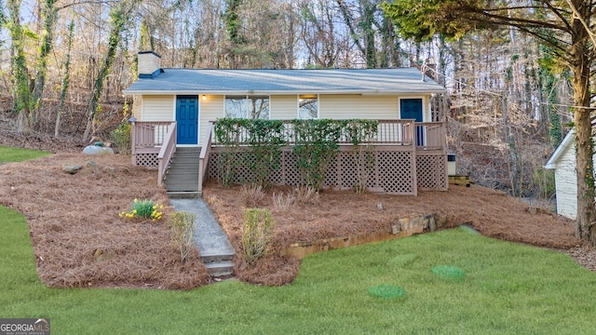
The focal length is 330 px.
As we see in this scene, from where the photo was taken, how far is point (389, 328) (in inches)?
132

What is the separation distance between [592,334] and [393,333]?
1915 mm

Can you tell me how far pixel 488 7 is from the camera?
257 inches

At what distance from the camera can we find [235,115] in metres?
11.9

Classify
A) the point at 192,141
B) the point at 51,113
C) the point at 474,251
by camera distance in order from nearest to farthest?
the point at 474,251
the point at 192,141
the point at 51,113

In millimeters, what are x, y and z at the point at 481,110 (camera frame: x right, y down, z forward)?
(10554, -3287, 18953)

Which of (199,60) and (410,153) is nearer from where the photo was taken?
(410,153)

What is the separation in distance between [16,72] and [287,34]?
1614 centimetres

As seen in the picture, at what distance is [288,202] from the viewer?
739 cm

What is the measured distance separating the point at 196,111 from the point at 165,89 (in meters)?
1.23

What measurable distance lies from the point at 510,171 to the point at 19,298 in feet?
64.3

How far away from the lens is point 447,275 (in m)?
4.73

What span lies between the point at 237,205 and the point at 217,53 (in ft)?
60.2

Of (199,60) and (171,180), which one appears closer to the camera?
(171,180)

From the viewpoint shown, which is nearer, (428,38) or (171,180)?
(428,38)

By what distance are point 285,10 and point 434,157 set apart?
18.0 metres

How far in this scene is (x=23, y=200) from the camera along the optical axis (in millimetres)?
6922

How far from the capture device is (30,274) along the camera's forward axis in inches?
172

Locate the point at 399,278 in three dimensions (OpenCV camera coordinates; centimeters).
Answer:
(143, 157, 466)

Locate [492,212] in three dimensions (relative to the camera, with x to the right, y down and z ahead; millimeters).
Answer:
(4901, 1140, 8336)

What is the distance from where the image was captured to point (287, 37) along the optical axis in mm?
24297

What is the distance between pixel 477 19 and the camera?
650 cm

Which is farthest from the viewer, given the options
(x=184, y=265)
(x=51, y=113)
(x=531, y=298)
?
(x=51, y=113)
